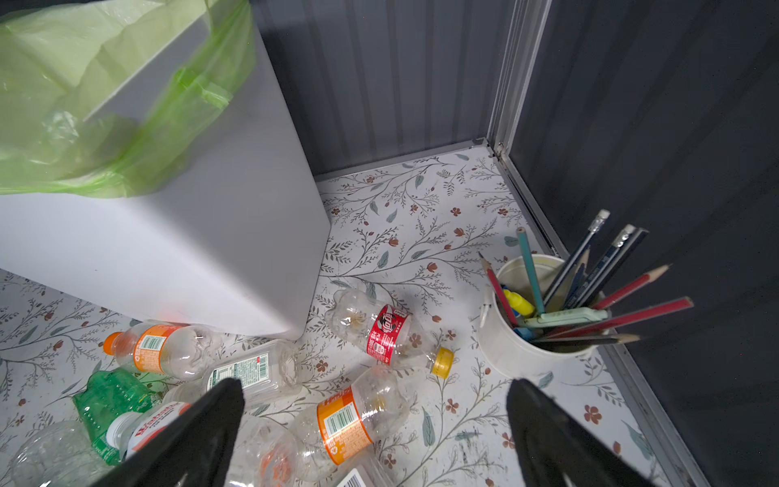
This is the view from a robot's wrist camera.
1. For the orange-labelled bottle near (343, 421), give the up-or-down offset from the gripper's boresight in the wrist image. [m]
0.191 metres down
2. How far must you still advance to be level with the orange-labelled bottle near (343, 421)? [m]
about 0.106 metres
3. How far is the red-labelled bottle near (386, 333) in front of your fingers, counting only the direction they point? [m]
about 0.171 metres
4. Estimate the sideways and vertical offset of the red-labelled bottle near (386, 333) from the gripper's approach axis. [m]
0.015 metres right, 0.145 metres down
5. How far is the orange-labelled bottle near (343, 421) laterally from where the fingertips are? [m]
0.030 metres left
